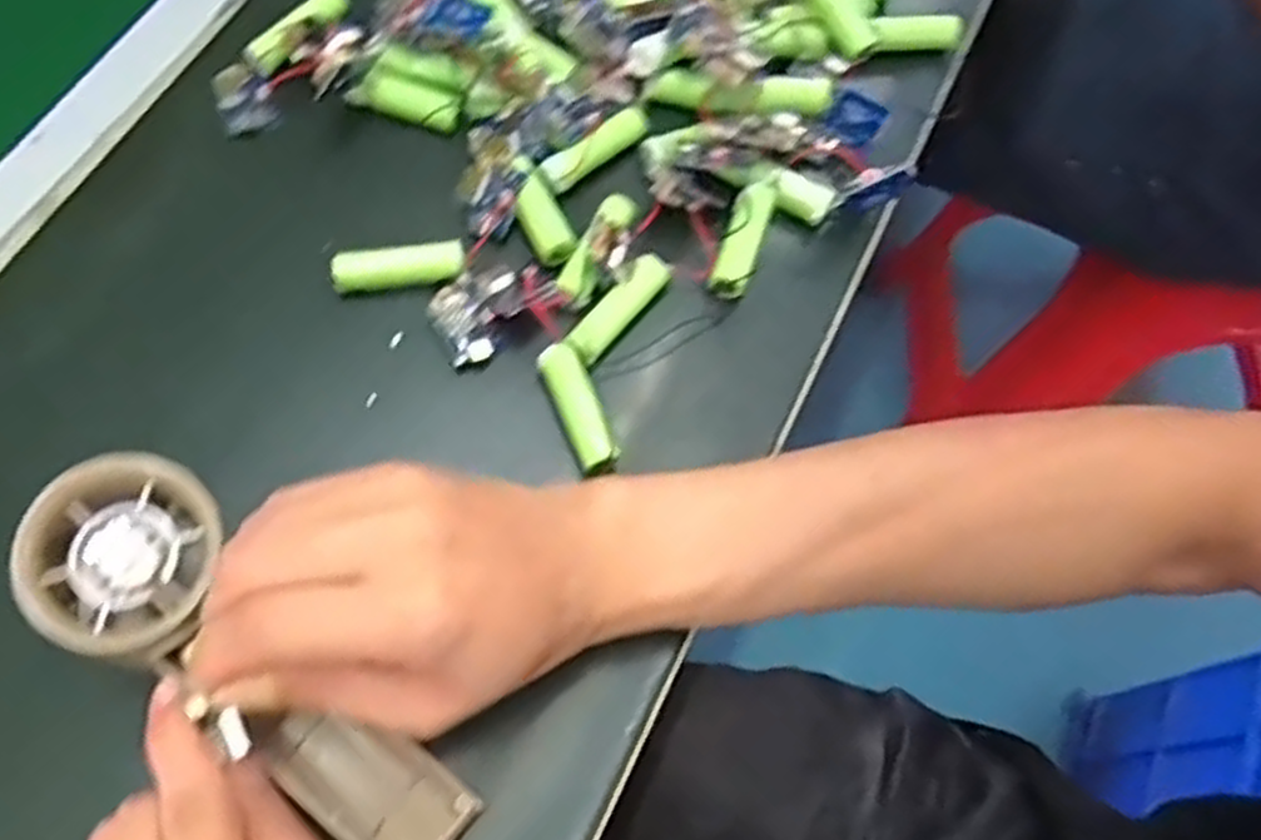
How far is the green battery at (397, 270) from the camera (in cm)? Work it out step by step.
Edge pixels: (330, 273), (465, 260)
True size ≈ 5.4 cm
Size in pixels = sqrt((465 - 330)^2 + (273 - 260)^2) = 136 px
Focal length ≈ 940 px
Depth = focal length * true size / size in pixels = 940 * 5.4 / 136 = 37.3 cm
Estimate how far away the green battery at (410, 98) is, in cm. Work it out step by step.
Edge pixels: (347, 90), (459, 126)
True size ≈ 5.1 cm
Size in pixels = sqrt((459 - 347)^2 + (126 - 90)^2) = 118 px
Depth = focal length * true size / size in pixels = 940 * 5.1 / 118 = 40.6 cm
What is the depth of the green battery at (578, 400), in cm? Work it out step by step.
Edge pixels: (551, 344), (605, 472)
True size ≈ 5.2 cm
Size in pixels = sqrt((605 - 551)^2 + (472 - 344)^2) = 139 px
Depth = focal length * true size / size in pixels = 940 * 5.2 / 139 = 35.2 cm
